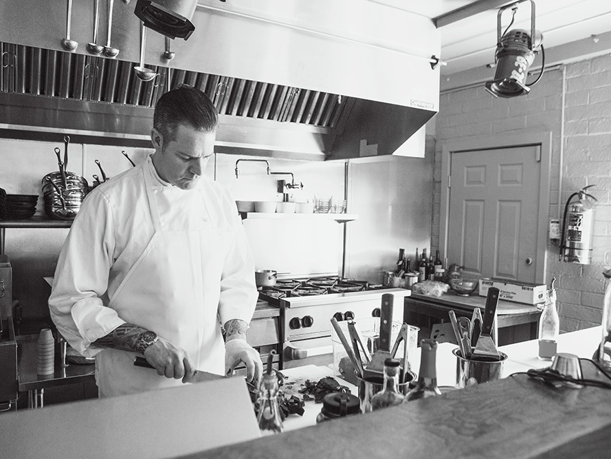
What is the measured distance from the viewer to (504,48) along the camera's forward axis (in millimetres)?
2510

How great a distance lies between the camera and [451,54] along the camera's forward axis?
458 cm

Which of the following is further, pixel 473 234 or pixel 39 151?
pixel 473 234

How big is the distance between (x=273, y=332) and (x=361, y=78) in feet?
5.98

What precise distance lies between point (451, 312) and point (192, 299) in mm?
1039

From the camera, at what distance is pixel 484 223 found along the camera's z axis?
502 cm

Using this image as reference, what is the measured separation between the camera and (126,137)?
11.5 ft

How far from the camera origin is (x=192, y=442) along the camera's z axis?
817 millimetres

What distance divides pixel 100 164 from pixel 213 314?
192cm

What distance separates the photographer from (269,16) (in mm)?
2963

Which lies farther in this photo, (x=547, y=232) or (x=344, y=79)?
(x=547, y=232)

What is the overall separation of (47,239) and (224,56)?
174 cm

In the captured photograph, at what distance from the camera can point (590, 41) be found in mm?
4048

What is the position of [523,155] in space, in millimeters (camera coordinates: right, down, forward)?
(2000, -681, 4626)

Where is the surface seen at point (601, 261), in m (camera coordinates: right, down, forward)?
(2.38, 0.26, 4.06)

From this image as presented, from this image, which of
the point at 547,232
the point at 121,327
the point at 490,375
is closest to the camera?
the point at 490,375

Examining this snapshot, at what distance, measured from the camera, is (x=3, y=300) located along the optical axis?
8.63 ft

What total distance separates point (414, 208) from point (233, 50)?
121 inches

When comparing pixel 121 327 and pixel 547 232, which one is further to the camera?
pixel 547 232

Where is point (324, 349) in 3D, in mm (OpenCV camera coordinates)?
(140, 874, 3660)

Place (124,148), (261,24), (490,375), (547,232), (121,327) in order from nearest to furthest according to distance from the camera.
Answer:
(490,375)
(121,327)
(261,24)
(124,148)
(547,232)

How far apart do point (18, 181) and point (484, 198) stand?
13.3ft

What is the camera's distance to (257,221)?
426 centimetres
